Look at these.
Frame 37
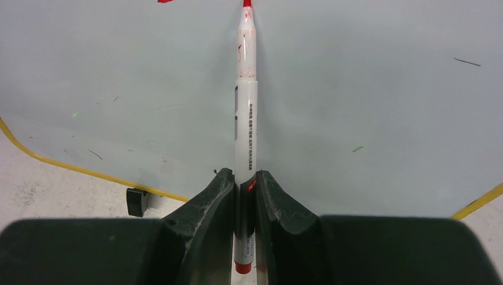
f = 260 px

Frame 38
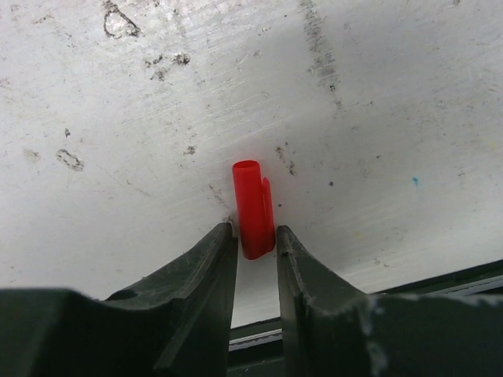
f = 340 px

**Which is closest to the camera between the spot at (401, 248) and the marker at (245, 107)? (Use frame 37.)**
spot at (401, 248)

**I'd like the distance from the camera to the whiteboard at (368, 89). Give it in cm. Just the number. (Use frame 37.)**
12.4

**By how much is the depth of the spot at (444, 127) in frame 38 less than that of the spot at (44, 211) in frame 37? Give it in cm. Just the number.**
12.0

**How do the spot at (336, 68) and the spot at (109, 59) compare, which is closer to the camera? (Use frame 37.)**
spot at (336, 68)

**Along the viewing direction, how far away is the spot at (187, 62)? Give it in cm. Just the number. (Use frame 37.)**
13.3

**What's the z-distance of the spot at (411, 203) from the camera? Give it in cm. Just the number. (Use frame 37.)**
17.4

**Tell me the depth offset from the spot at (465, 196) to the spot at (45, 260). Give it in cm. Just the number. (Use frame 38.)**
3.0

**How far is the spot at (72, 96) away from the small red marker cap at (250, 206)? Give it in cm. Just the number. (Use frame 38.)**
8.1

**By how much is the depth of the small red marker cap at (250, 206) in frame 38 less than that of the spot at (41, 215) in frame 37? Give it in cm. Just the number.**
11.0

